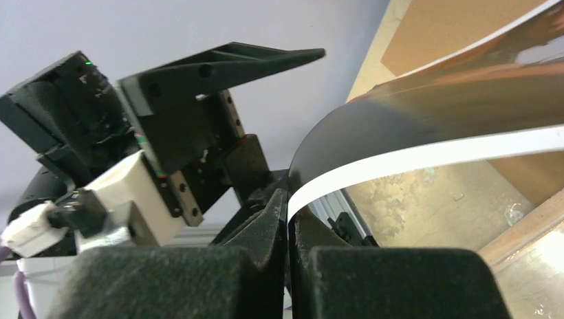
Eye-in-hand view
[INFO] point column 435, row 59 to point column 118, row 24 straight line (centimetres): 44
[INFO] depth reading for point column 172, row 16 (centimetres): 45
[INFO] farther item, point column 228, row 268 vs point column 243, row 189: point column 243, row 189
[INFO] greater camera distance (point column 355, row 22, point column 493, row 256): point column 355, row 22
